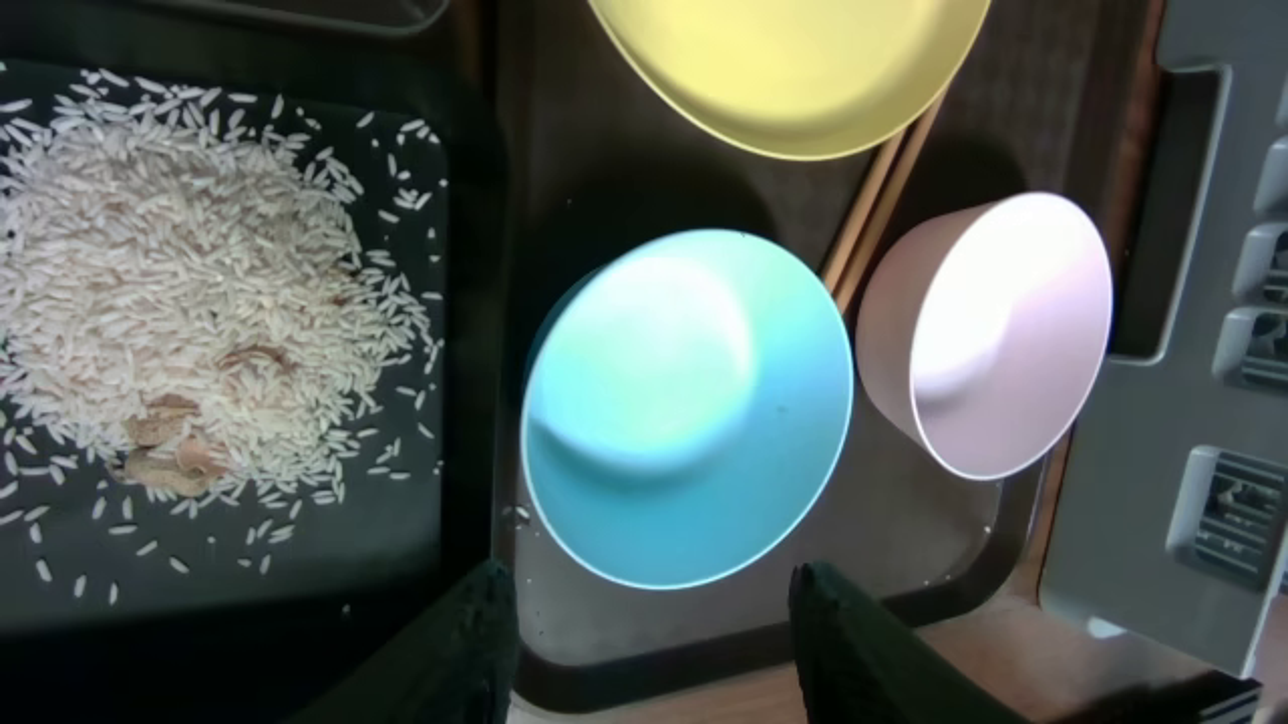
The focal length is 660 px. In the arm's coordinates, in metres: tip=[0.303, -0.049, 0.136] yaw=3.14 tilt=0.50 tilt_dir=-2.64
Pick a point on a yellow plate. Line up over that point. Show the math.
Yellow plate: pixel (801, 77)
Spot straight below the gripper: (476, 392)
Offset right in the picture ≈ 0.129 m
Offset up in the picture ≈ 0.106 m
Picture right, in the arm's axes = (cos(yaw), sin(yaw)) = (cos(3.14), sin(3.14)) = (-1.000, 0.002)
Picture up, in the arm's axes = (-sin(yaw), cos(yaw)) = (-0.002, -1.000)
Move = offset right · picture right + offset up · picture up = 0.129 · (-1.000, 0.002) + 0.106 · (-0.002, -1.000) = (-0.129, -0.106) m
Target = tip + move = (0.303, -0.049) + (-0.129, -0.106) = (0.174, -0.155) m
Length of the move = √((-0.129)² + (-0.106)²) = 0.167 m
Lined up already (within 0.02 m)? 0.167 ≥ 0.02, so no
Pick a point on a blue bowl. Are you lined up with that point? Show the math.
Blue bowl: pixel (691, 393)
Spot straight below the gripper: (476, 392)
Offset right in the picture ≈ 0.085 m
Offset up in the picture ≈ -0.014 m
Picture right, in the arm's axes = (cos(yaw), sin(yaw)) = (cos(3.14), sin(3.14)) = (-1.000, 0.002)
Picture up, in the arm's axes = (-sin(yaw), cos(yaw)) = (-0.002, -1.000)
Move = offset right · picture right + offset up · picture up = 0.085 · (-1.000, 0.002) + (-0.014) · (-0.002, -1.000) = (-0.085, 0.014) m
Target = tip + move = (0.303, -0.049) + (-0.085, 0.014) = (0.218, -0.035) m
Length of the move = √((-0.085)² + 0.014²) = 0.086 m
Lined up (within 0.02 m)? 0.086 ≥ 0.02, so no
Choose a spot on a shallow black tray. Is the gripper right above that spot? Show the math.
Shallow black tray: pixel (222, 664)
Spot straight below the gripper: (476, 392)
Offset right in the picture ≈ -0.080 m
Offset up in the picture ≈ -0.084 m
Picture right, in the arm's axes = (cos(yaw), sin(yaw)) = (cos(3.14), sin(3.14)) = (-1.000, 0.002)
Picture up, in the arm's axes = (-sin(yaw), cos(yaw)) = (-0.002, -1.000)
Move = offset right · picture right + offset up · picture up = -0.080 · (-1.000, 0.002) + (-0.084) · (-0.002, -1.000) = (0.080, 0.084) m
Target = tip + move = (0.303, -0.049) + (0.080, 0.084) = (0.383, 0.035) m
Length of the move = √(0.080² + 0.084²) = 0.116 m
Lined up (within 0.02 m)? 0.116 ≥ 0.02, so no
